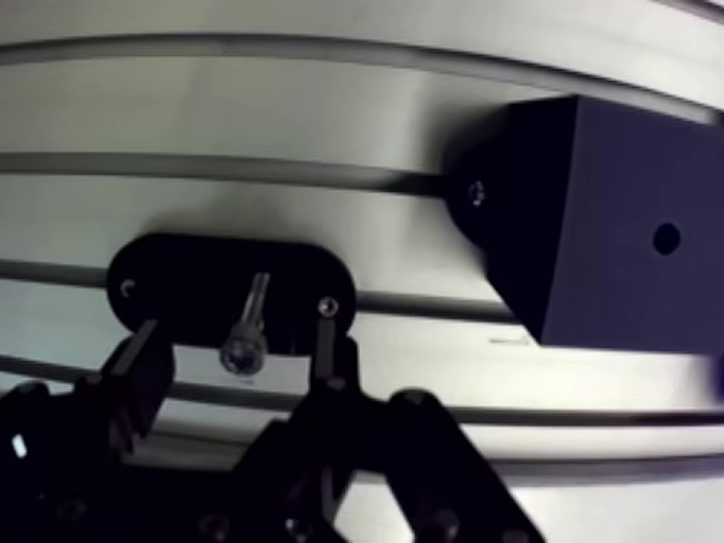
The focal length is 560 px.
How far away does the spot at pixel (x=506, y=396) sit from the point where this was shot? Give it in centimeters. In camera coordinates, the spot at pixel (x=506, y=396) has a depth of 24.0 centimeters.
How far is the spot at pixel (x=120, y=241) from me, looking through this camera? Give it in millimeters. In this image, the depth of the spot at pixel (x=120, y=241) is roughly 218 millimeters.
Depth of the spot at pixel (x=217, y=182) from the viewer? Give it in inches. The z-distance from the camera to the spot at pixel (x=217, y=182) is 8.4 inches.
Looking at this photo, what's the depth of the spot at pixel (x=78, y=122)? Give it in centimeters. The spot at pixel (x=78, y=122) is at a depth of 20.4 centimeters.
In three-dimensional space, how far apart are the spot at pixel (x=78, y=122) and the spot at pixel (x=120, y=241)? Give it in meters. distance from the spot at pixel (x=78, y=122) to the spot at pixel (x=120, y=241) is roughly 0.055 meters
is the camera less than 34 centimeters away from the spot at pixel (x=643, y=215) yes
